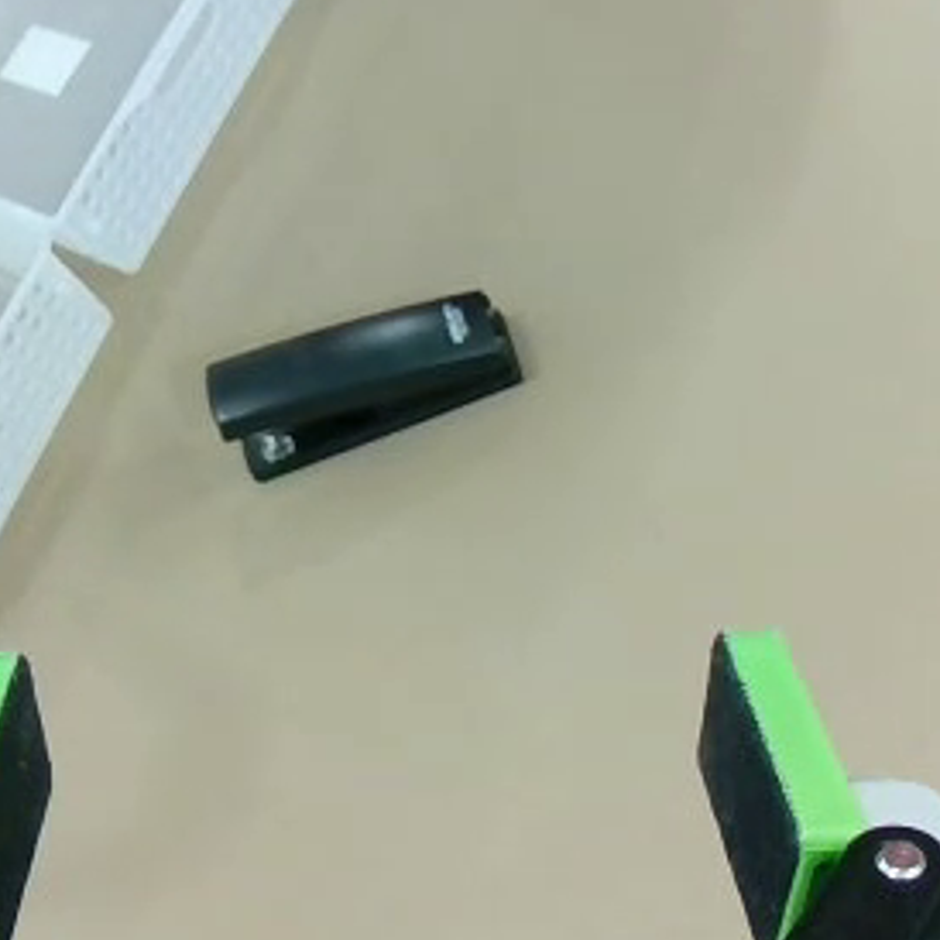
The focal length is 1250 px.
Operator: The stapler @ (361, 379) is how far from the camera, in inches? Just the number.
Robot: 18.3
